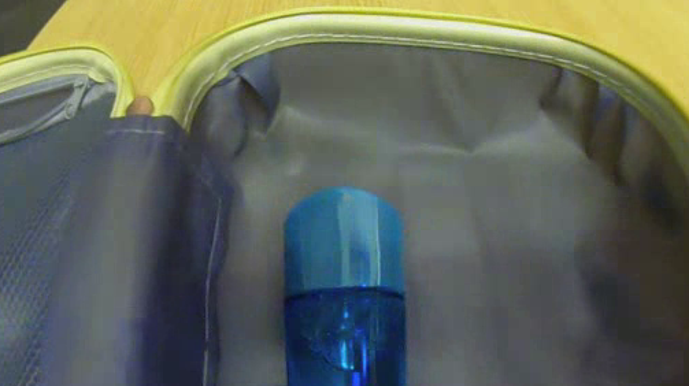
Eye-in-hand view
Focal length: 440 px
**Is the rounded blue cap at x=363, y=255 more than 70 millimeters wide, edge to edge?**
No

